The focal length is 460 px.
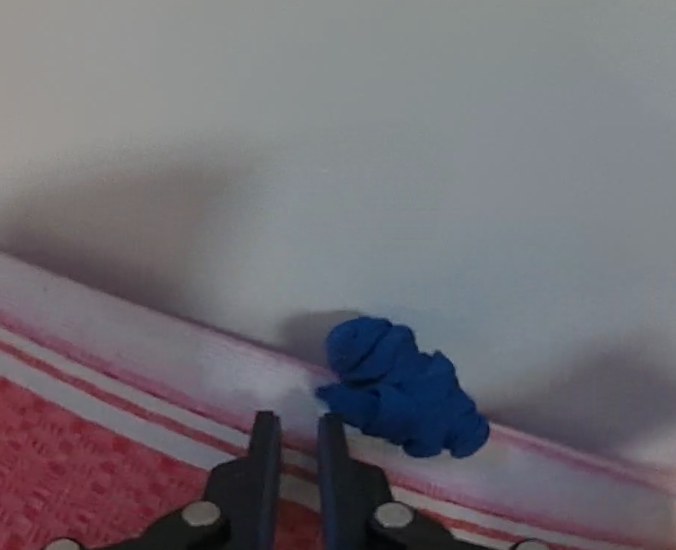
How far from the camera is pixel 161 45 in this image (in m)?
0.12

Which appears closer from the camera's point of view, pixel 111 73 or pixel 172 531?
pixel 172 531

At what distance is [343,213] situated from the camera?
0.16m

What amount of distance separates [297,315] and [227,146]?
7.8 cm

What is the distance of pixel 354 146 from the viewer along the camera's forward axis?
0.451 feet

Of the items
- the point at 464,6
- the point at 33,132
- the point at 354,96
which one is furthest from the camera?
the point at 33,132

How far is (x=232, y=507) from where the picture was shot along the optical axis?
0.276 feet

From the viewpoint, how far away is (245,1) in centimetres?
11.1

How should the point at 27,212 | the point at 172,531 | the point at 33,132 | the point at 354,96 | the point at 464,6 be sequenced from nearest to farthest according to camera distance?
the point at 172,531, the point at 464,6, the point at 354,96, the point at 33,132, the point at 27,212

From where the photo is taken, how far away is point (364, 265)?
16.8 centimetres

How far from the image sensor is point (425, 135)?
130mm

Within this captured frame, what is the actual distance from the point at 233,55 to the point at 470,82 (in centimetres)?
6.9

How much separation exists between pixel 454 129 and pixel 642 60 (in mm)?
62

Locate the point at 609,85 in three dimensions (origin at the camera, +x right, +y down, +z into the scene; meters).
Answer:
(0.076, -0.054, 0.103)

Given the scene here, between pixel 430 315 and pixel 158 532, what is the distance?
132 mm

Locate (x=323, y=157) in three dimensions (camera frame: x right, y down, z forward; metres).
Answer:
(-0.004, -0.038, 0.143)

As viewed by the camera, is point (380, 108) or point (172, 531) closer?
point (172, 531)

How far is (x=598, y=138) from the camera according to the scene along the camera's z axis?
11.5 centimetres

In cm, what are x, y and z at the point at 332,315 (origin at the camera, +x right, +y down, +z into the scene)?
(-0.2, 1.6, 18.7)

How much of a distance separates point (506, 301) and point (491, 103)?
78 millimetres

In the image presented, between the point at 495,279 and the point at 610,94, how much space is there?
79 millimetres

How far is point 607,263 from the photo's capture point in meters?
0.14

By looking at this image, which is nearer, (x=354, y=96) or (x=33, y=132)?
(x=354, y=96)
